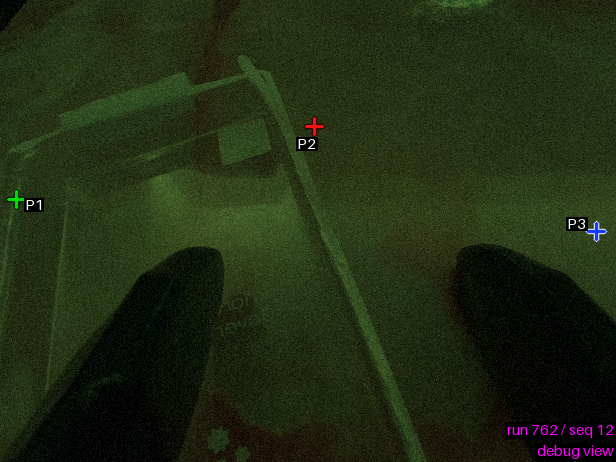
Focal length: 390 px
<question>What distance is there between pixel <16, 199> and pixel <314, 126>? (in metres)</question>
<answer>0.114 metres.</answer>
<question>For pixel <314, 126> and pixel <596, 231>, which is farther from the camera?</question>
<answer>Pixel <314, 126>.</answer>
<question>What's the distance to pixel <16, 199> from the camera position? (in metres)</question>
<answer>0.144 metres.</answer>
